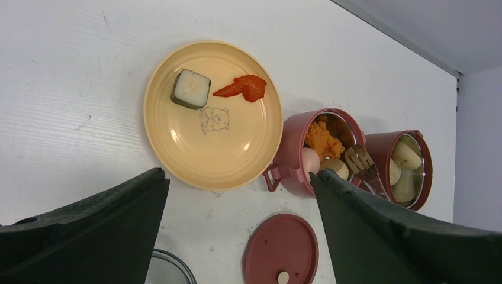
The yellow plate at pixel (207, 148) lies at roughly 35.2 centimetres from the camera.
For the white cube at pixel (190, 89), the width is 4.2 centimetres.
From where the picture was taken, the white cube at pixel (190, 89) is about 31.7 centimetres away.
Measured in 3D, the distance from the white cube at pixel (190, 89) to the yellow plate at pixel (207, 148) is 8.3 centimetres.
